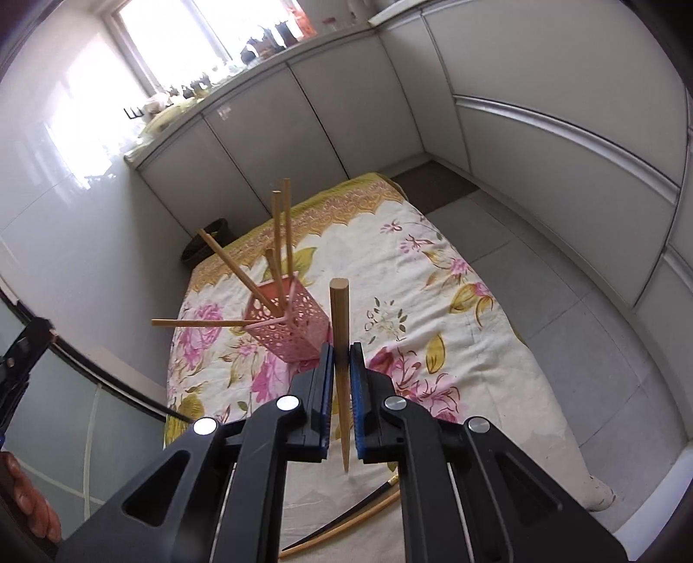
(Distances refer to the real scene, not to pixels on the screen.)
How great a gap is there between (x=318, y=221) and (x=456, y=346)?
0.425 metres

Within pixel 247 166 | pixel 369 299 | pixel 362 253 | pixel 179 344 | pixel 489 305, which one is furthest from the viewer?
pixel 247 166

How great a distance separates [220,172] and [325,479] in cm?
116.4

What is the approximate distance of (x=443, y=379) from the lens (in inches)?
10.48

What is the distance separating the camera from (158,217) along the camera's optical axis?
956 mm

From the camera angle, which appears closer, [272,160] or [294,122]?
[294,122]

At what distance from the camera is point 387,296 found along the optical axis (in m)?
0.381

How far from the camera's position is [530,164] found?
1.678 feet

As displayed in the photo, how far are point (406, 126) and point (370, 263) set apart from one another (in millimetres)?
961

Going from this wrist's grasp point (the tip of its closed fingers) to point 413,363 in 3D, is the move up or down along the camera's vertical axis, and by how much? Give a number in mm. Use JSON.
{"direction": "down", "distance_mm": 54}

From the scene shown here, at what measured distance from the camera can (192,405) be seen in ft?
1.280

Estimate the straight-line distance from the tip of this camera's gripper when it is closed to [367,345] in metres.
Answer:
0.219

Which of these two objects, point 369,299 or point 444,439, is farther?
point 369,299

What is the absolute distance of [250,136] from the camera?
3.079 feet

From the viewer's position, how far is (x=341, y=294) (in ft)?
0.342

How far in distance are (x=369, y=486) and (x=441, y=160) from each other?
1.258m

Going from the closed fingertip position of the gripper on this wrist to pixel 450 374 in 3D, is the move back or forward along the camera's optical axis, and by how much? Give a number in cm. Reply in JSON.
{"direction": "forward", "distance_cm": 13.6}

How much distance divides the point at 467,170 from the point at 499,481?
41.73 inches

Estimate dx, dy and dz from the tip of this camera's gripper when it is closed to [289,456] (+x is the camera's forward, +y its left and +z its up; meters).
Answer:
(-0.065, 0.016, -0.012)

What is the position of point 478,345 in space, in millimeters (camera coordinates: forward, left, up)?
(269, -155, -67)

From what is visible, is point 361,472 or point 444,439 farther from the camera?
point 361,472

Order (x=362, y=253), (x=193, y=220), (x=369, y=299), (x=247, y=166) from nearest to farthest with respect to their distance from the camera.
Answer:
(x=369, y=299), (x=362, y=253), (x=247, y=166), (x=193, y=220)

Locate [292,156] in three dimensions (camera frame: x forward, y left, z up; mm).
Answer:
(1045, 212, 561)

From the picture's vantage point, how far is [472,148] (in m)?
0.744

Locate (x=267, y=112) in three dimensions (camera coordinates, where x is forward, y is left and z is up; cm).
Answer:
(88.9, 30.2, 70.8)

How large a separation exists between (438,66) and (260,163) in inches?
32.01

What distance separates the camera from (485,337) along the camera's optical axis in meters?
0.272
